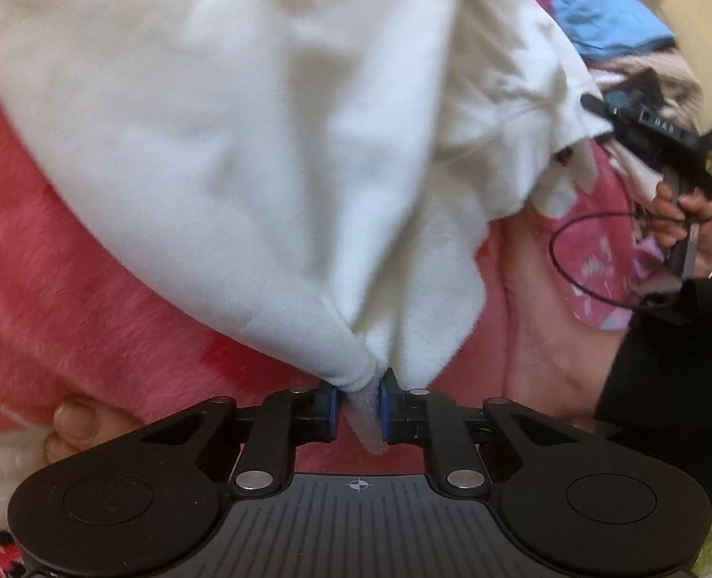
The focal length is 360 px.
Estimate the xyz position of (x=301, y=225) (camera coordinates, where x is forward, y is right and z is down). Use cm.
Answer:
(13.1, -2.0, -2.4)

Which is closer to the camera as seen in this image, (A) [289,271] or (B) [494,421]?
(B) [494,421]

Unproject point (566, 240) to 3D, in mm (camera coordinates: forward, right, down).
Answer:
(318, 214, -50)

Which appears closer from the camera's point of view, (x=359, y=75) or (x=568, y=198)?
(x=359, y=75)

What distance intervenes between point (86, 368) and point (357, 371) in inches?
3.91

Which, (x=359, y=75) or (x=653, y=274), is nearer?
(x=359, y=75)

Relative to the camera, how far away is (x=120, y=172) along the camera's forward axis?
0.306 ft

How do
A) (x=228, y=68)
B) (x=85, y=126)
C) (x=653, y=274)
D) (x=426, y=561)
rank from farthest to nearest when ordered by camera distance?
(x=653, y=274)
(x=228, y=68)
(x=85, y=126)
(x=426, y=561)

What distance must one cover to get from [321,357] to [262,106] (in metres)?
0.095

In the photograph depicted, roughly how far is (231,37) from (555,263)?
320 mm

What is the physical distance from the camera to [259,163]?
0.120 m

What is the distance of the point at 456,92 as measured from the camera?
19.1 centimetres

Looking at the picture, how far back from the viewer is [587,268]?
344mm

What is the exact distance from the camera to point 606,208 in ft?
1.266

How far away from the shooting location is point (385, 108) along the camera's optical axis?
0.487 feet

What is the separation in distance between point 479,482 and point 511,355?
0.251 metres

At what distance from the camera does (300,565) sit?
0.042 metres

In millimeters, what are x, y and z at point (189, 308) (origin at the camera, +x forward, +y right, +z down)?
(111, -56, 6)

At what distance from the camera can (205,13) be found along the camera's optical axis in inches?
3.96

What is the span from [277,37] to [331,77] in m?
0.031

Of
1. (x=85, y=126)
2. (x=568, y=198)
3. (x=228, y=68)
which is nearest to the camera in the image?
(x=85, y=126)

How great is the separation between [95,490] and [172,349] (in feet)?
0.250

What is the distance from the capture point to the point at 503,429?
7.6cm
